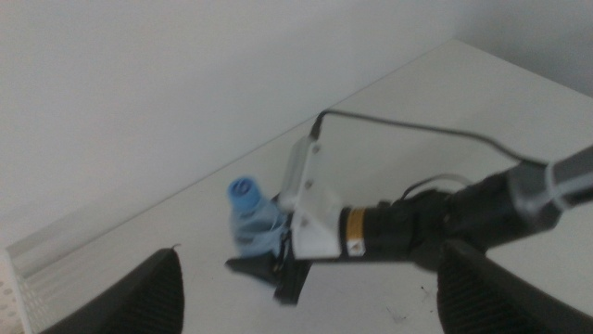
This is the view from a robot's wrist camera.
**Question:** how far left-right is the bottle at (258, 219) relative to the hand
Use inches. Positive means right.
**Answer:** -1.7

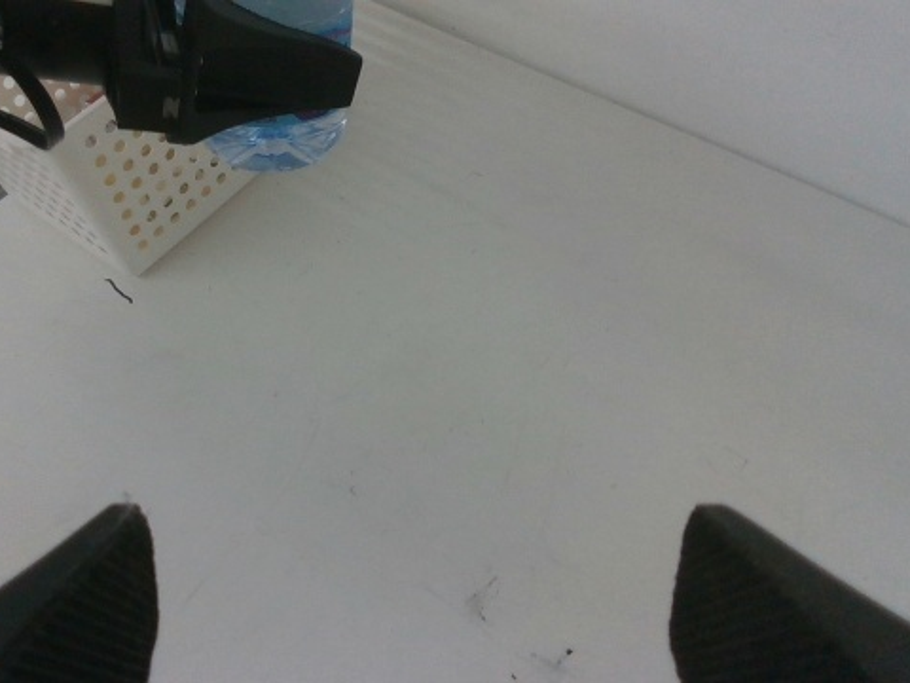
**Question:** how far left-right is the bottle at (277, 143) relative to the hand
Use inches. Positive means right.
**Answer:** -1.6

